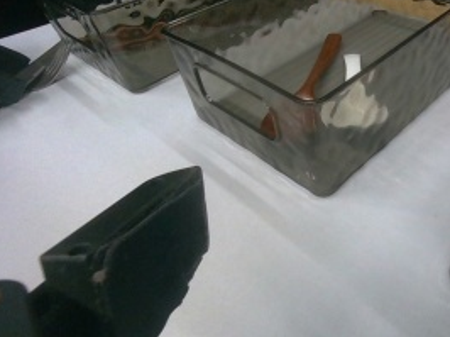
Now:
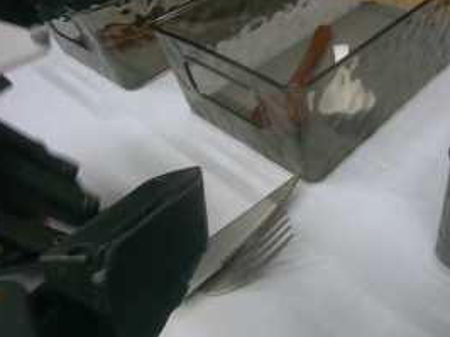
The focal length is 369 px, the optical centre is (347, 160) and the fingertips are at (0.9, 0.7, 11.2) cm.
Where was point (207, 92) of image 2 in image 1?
[215, 98]
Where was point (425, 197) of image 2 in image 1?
[438, 216]
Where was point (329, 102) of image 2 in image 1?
[343, 115]
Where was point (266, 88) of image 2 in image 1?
[280, 100]
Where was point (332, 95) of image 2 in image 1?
[346, 109]
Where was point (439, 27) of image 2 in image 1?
out of view
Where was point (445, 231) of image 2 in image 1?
out of view
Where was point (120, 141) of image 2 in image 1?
[125, 146]
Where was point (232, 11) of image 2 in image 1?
[243, 16]
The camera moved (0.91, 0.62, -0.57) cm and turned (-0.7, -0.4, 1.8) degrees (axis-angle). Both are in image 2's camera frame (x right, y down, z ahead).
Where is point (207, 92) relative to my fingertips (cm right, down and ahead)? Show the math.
Same point in image 1: (215, 98)
Lens distortion: small
Without the rotation = (215, 98) rotated by (0.7, 0.4, -1.8) degrees = (216, 98)
Shift in x = 216 - 207 = 9 px, too small to triangulate
Estimated depth ≈ 31.7 cm
Right of the camera = (x - centre x) · depth / focal length = (207 - 347) · 31.7 / 369 = -12.0 cm
Down from the camera = (y - centre y) · depth / focal length = (92 - 160) · 31.7 / 369 = -5.8 cm
Offset = (right, down, depth) - fingertips = (-12.0, -5.8, 31.7) - (0.9, 0.7, 11.2) = (-12.9, -6.5, 20.5) cm
Would the fingertips close on that exact spot? no
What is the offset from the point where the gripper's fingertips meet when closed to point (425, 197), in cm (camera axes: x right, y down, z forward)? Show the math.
Same point in image 1: (438, 216)
Lens distortion: small
Without the rotation = (438, 216) rotated by (0.7, 0.4, -1.8) degrees = (442, 209)
Shift in x = 442 - 425 = 17 px
Pixels from centre = 442 - 347 = 95 px
Depth = (focal length · move right - pixels from centre · move ahead) / shift = (369 · 0.91 - 95 · (-0.57)) / 17 = (335.79 - (-54.15)) / 17 = 389.94 / 17 = 22.9 cm
Right of the camera = (x - centre x) · depth / focal length = (425 - 347) · 22.9 / 369 = 4.8 cm
Down from the camera = (y - centre y) · depth / focal length = (197 - 160) · 22.9 / 369 = 2.3 cm
Offset = (right, down, depth) - fingertips = (4.8, 2.3, 22.9) - (0.9, 0.7, 11.2) = (3.9, 1.6, 11.7) cm
Would the fingertips close on that exact spot? no
